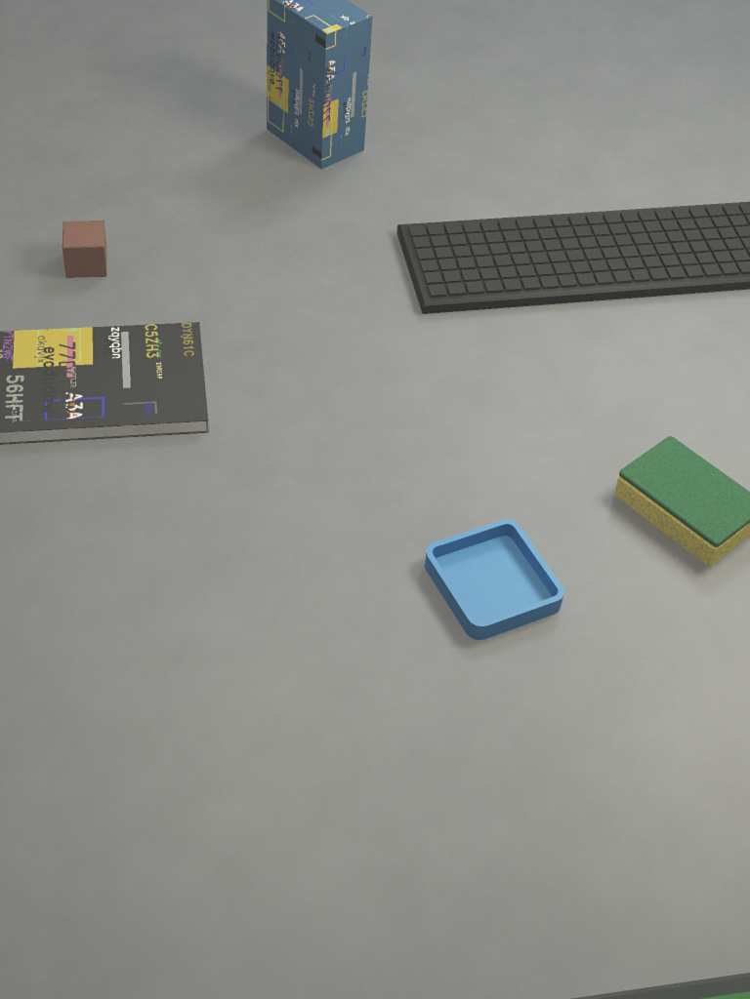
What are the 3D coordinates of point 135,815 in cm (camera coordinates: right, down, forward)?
(-17.0, 22.4, 101.6)

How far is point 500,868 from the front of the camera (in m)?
1.005

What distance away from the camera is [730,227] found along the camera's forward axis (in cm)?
150.2

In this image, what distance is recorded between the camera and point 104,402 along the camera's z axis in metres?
1.273

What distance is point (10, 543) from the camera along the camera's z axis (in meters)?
1.177

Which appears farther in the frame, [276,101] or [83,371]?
[276,101]

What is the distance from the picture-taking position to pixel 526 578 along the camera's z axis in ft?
3.875

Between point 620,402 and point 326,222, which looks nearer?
point 620,402

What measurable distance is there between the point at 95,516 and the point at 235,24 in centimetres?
81.2

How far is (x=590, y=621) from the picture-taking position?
1.158 meters

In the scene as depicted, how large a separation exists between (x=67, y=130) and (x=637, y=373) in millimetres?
688

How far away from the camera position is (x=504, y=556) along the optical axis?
3.922ft

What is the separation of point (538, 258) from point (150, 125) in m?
0.472

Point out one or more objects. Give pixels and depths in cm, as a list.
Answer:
- block (84, 249): 138.5 cm
- box (318, 77): 148.2 cm

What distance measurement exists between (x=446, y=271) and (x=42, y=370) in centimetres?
40.8

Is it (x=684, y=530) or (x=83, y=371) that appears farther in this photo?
(x=83, y=371)

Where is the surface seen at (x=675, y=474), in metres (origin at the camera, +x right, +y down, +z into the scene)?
(0.258, -0.021, 1.233)

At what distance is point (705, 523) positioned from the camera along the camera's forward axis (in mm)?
1196
